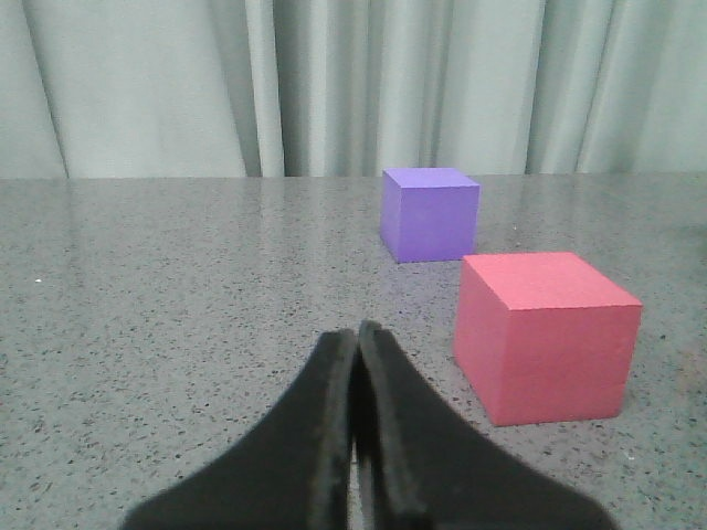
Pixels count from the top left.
> If the camera's far clipping plane were pulled steadily inward, which of the purple cube at (431, 203) or the pink-red block at (546, 331) would get clipped first?
The purple cube.
> Scanning the photo bottom row first and moving up, which gets encountered earlier, the purple cube at (431, 203) or the pink-red block at (546, 331)?
The pink-red block.
> Would the pink-red block at (546, 331) survive a crop that discards the left half of the image?
Yes.
> Would a depth camera at this viewpoint give the purple cube at (431, 203) a greater depth reading than the pink-red block at (546, 331)?
Yes.
> If this image were projected onto a thin translucent screen, which side of the purple cube at (431, 203) would the pink-red block at (546, 331) seem to be on, left or right, to someone standing beside the projector?
Right.
